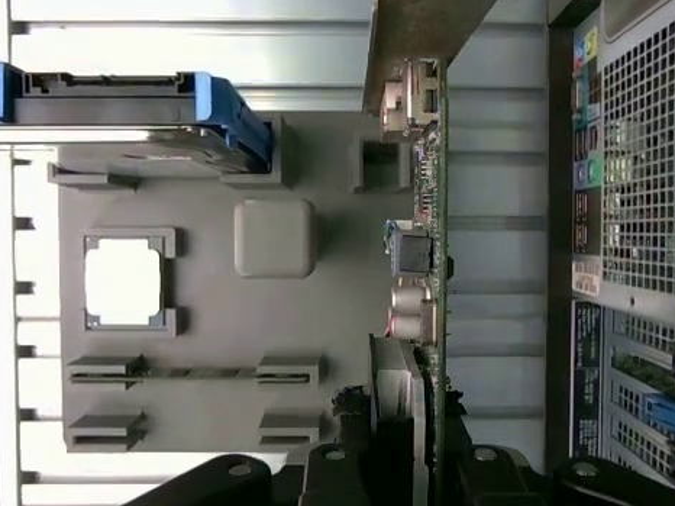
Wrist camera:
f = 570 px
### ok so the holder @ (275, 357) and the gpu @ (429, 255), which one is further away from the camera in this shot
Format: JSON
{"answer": "holder"}

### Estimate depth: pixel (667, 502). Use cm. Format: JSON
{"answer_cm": 8.9}

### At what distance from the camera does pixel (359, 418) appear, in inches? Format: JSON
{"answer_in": 5.2}

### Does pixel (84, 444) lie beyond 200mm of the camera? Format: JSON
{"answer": true}

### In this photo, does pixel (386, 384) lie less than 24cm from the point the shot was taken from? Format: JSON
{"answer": true}

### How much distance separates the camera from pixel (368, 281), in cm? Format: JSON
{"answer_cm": 34.6}

